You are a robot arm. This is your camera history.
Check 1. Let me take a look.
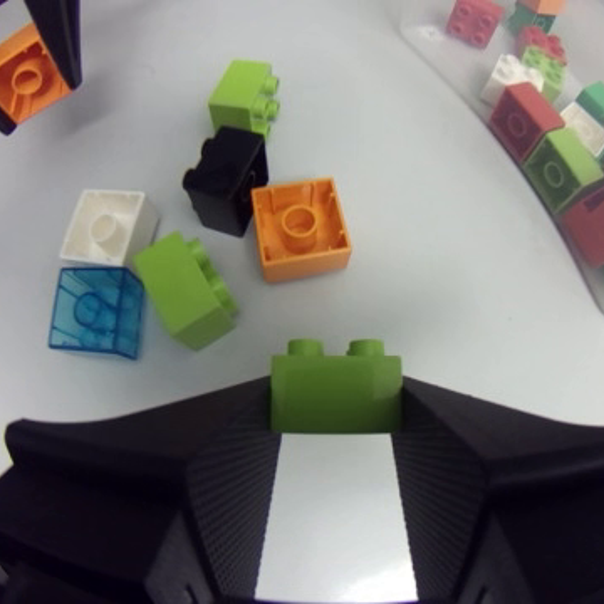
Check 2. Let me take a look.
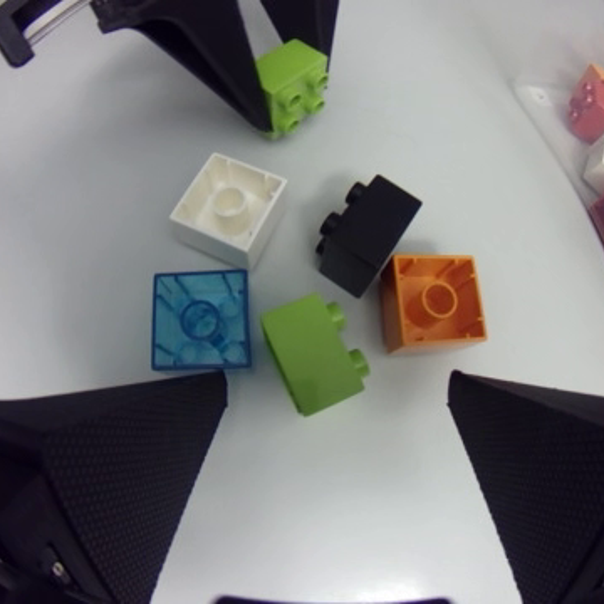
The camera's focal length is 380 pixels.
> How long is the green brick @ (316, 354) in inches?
1.2
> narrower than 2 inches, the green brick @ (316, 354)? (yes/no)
yes
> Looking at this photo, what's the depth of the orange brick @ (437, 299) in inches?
5.3
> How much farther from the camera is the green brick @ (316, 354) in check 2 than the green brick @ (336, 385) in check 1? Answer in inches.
0.9
